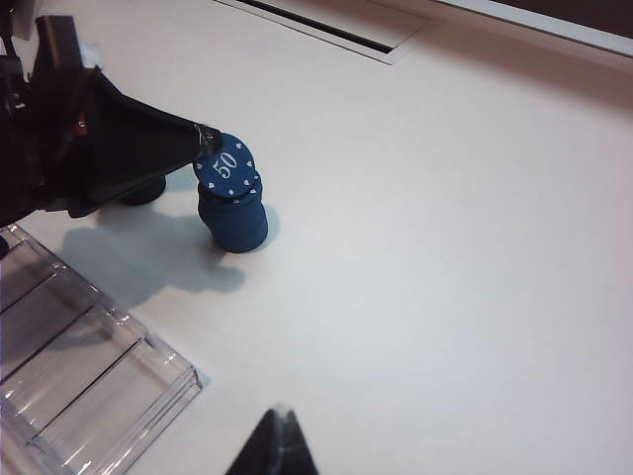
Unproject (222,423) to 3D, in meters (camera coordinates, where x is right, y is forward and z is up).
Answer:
(-0.052, 0.234, -0.097)

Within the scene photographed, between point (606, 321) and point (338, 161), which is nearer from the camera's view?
point (606, 321)

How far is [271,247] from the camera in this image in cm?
30.7

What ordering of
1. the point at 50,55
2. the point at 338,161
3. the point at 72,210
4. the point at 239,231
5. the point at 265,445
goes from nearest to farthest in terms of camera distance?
1. the point at 265,445
2. the point at 50,55
3. the point at 72,210
4. the point at 239,231
5. the point at 338,161

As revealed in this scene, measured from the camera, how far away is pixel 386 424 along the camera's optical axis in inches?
9.11

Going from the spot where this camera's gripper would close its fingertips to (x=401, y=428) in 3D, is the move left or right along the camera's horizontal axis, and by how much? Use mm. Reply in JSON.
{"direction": "right", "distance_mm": 49}

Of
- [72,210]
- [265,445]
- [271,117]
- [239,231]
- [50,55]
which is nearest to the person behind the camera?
[265,445]

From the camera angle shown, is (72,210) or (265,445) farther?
(72,210)

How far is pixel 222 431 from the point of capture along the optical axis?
0.758 ft

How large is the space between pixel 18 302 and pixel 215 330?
0.424ft

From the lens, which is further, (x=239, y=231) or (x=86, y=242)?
(x=86, y=242)

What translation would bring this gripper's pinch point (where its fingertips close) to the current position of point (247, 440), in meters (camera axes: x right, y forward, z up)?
(-0.028, 0.128, -0.064)

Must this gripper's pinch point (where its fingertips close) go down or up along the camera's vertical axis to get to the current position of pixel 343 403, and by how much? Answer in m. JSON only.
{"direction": "down", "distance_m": 0.051}

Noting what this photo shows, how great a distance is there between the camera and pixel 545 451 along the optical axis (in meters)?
0.22

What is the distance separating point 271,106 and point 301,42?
4.64 inches

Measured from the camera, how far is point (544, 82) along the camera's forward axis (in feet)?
1.39

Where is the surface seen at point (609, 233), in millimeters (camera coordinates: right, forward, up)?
(196, 307, 2)

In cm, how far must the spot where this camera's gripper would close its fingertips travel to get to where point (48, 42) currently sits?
12.5

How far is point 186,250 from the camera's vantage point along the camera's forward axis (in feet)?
1.01

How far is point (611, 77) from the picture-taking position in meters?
0.43

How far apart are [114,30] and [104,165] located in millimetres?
399

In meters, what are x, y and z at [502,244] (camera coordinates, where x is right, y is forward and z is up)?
(0.122, 0.304, -0.006)

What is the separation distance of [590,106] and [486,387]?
291 mm

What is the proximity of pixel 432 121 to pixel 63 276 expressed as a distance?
310 millimetres

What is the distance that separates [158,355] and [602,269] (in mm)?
278

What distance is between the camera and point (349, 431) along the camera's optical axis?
0.23m

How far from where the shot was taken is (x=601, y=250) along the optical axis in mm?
298
